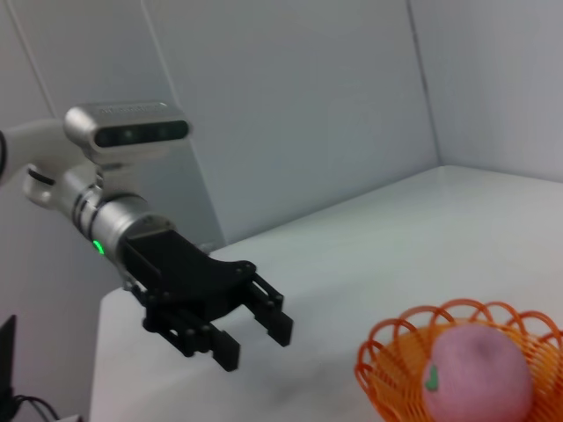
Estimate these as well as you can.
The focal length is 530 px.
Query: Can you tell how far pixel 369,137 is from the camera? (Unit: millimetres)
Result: 885 millimetres
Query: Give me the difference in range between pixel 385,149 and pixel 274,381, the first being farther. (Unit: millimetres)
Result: 471 millimetres
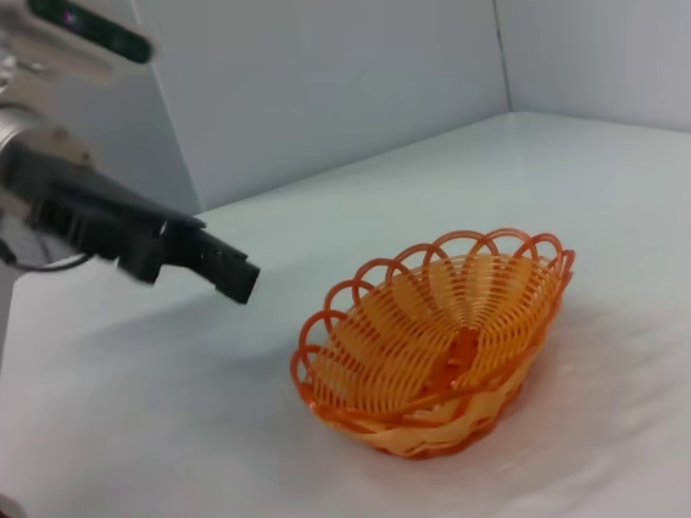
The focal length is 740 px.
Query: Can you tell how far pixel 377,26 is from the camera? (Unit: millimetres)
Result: 828 millimetres
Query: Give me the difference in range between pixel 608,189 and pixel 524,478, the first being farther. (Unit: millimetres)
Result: 277 millimetres
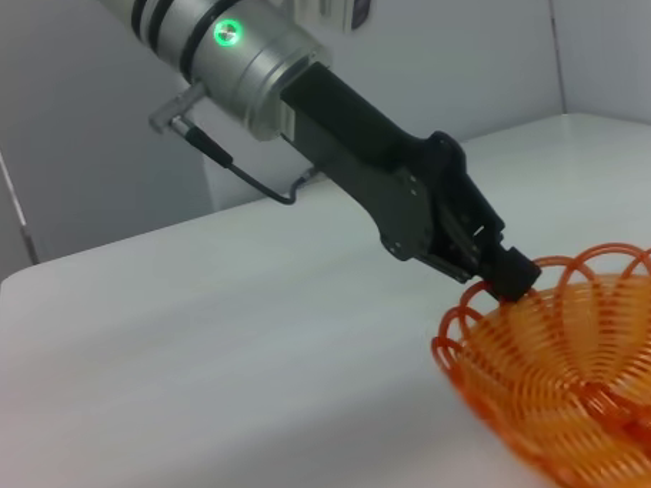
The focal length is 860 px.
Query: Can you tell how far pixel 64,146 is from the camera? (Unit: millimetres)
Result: 1125 millimetres
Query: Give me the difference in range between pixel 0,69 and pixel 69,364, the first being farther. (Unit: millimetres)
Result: 545 millimetres
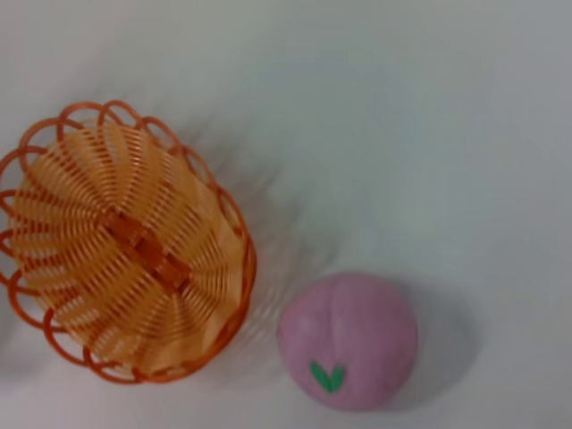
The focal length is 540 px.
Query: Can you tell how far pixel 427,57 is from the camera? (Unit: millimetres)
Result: 314 millimetres
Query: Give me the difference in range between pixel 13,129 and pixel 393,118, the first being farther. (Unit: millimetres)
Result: 74 millimetres
